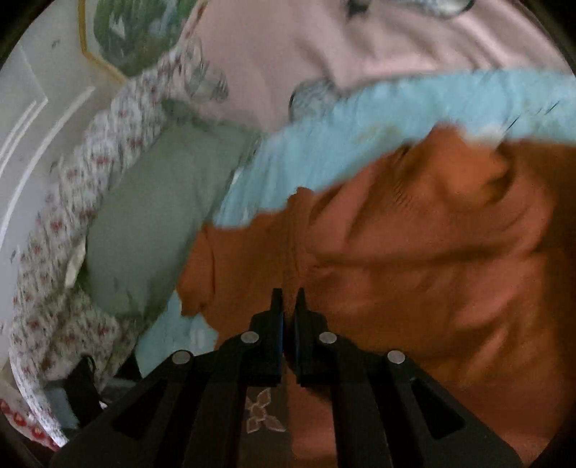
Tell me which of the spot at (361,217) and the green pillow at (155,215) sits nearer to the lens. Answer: It's the spot at (361,217).
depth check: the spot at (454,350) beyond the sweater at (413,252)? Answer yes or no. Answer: no
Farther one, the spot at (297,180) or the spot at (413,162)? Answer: The farther one is the spot at (297,180).
